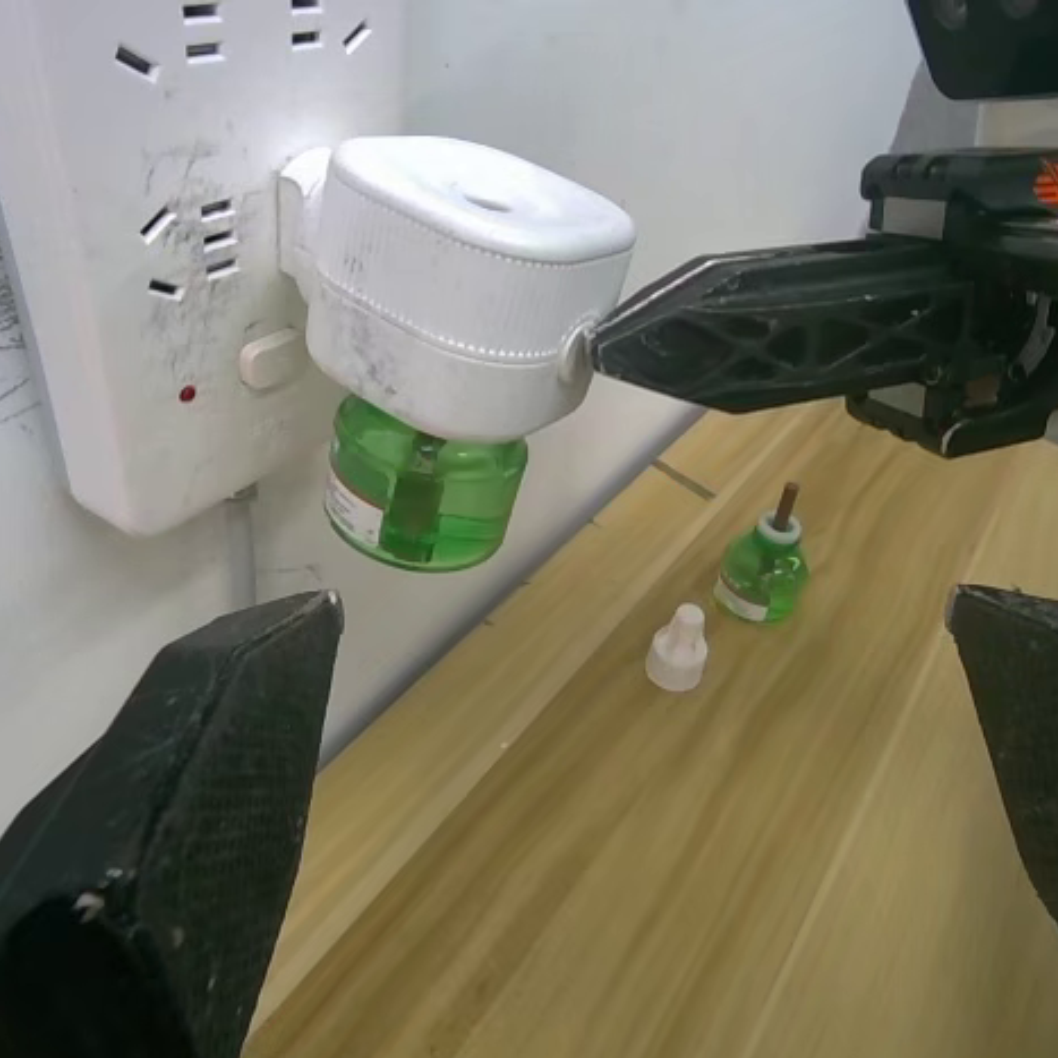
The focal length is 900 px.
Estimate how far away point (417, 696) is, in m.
0.400
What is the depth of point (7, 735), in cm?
22.2
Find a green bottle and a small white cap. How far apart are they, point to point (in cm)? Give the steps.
Green bottle: pixel (427, 479), depth ≈ 18.0 cm
Small white cap: pixel (676, 651), depth ≈ 40.8 cm
Offset across the image ≈ 9.8 cm
Depth offset = 40.8 − 18.0 = 22.8 cm
Distance = √(offset across the image² + depth offset²) = √(9.8² + 22.8²) = 24.8 cm
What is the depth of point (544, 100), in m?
0.293
